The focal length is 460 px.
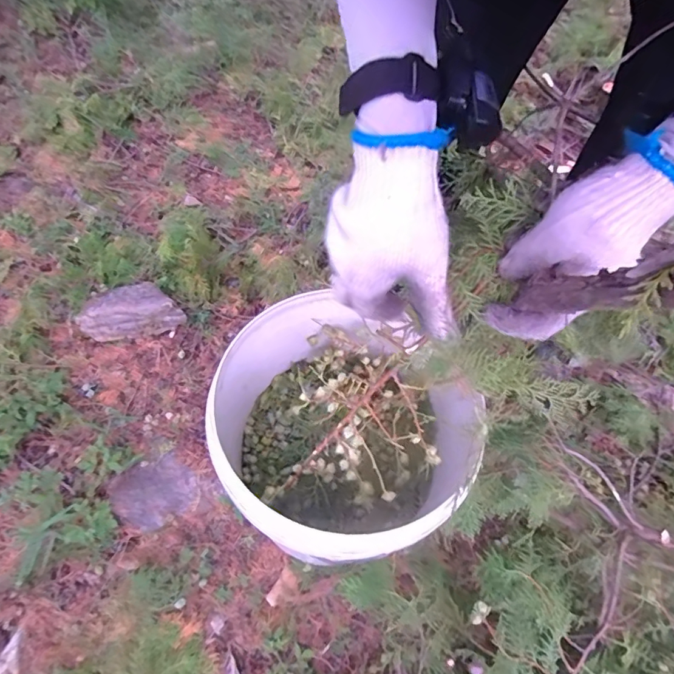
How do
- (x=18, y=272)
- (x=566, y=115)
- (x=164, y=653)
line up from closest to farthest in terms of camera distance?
1. (x=164, y=653)
2. (x=18, y=272)
3. (x=566, y=115)

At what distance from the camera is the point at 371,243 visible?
0.319m

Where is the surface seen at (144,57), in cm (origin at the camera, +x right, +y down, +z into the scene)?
(-57.8, -84.0, 137.4)

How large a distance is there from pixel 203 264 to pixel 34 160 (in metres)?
0.618

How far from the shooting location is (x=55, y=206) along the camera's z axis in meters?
1.083

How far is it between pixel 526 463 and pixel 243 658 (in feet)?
1.646

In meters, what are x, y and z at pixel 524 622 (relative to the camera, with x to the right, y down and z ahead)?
(0.236, 0.359, 0.575)

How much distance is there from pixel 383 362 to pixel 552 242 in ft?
1.118

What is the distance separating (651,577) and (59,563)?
0.826m

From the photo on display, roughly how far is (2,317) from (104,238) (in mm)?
261

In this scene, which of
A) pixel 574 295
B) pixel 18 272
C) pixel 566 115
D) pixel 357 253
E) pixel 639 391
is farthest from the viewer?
pixel 566 115

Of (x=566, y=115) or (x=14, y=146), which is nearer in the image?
(x=14, y=146)

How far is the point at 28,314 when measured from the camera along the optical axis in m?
0.884

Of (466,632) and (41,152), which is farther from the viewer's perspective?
(41,152)

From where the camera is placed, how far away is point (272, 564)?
73.8 cm

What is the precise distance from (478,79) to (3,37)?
1725 mm

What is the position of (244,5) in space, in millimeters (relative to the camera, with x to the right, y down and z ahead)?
(-314, -1125, 1548)

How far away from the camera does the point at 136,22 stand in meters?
1.490

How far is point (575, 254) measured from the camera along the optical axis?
0.307 m

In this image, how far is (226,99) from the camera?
1319 mm

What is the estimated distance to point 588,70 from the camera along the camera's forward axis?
1.306m

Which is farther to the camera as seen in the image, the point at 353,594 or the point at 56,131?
the point at 56,131

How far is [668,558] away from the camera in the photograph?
0.574 m
